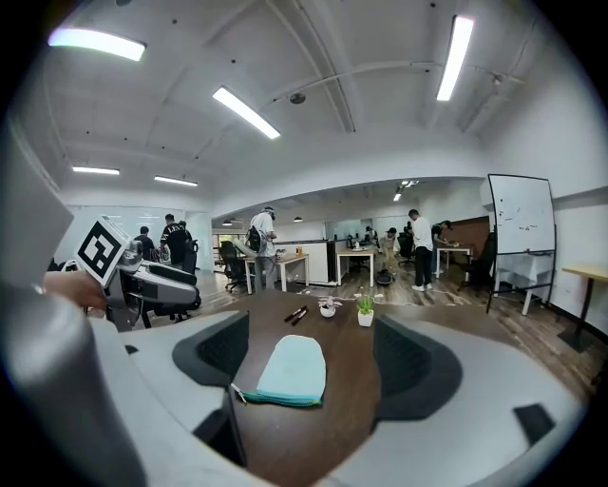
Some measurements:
If you measured from the camera, how much farther would point (330, 145) be than the pouch near (293, 371) (feet)? Number only. -> 8.3
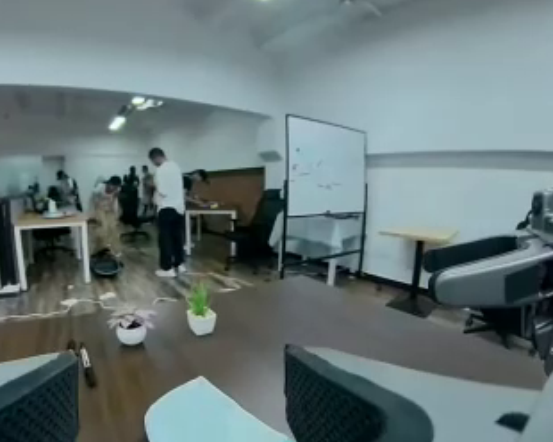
If you measured from the camera, how much farther would point (245, 75) be than point (332, 318) (feet)? Number only. -> 9.0
